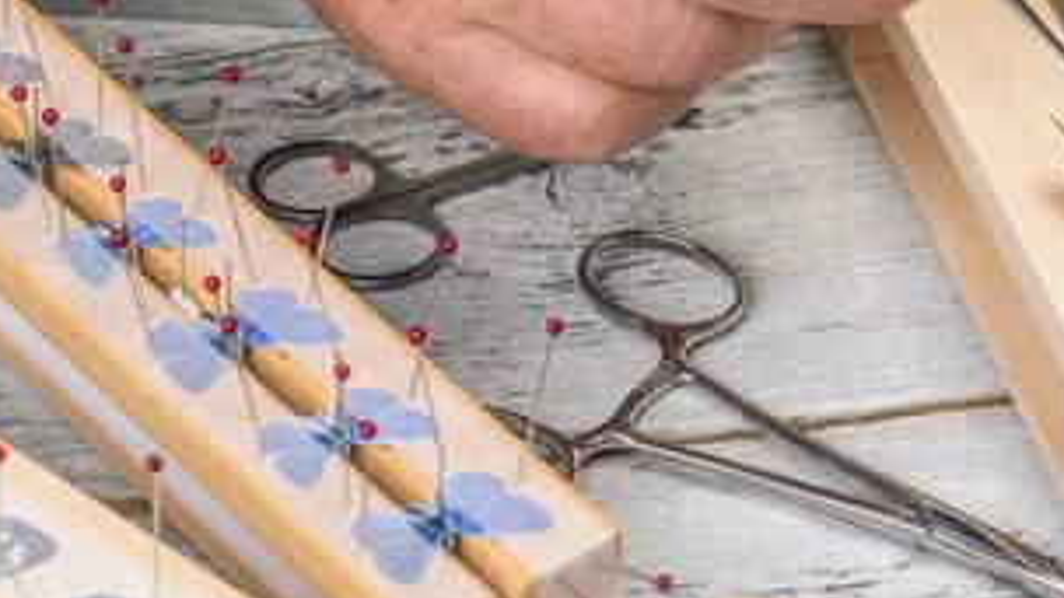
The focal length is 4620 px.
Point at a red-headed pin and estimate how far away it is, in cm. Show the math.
Location: (537, 396)
Edge pixels: (516, 484), (554, 316)
Size in pixels = √((554 - 516)² + (484 - 316)²) = 172 px
Real size ≈ 2.9 cm
Depth = focal length × real size / size in pixels = 4620 × 2.9 / 172 = 77.9 cm
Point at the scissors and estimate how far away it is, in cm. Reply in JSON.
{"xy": [845, 505], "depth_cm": 78.3}
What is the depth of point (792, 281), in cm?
83.6
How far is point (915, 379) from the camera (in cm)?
81.9
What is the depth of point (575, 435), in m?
0.791
